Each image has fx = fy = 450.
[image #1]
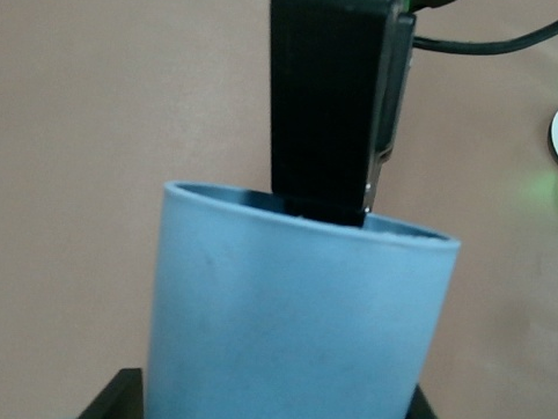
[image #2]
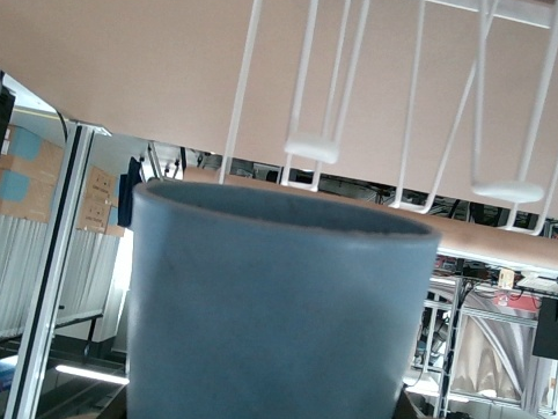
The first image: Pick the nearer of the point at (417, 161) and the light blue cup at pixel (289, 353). The light blue cup at pixel (289, 353)
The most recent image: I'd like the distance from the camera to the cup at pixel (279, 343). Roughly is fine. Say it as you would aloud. Eight centimetres
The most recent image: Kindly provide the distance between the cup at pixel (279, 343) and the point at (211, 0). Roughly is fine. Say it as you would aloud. Thirty-six centimetres
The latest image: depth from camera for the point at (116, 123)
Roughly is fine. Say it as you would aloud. Eighty-three centimetres
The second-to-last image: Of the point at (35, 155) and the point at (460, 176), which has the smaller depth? The point at (35, 155)
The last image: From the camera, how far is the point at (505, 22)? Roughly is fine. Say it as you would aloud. Thirty-two centimetres
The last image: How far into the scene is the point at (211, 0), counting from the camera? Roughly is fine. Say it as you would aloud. Thirty-seven centimetres
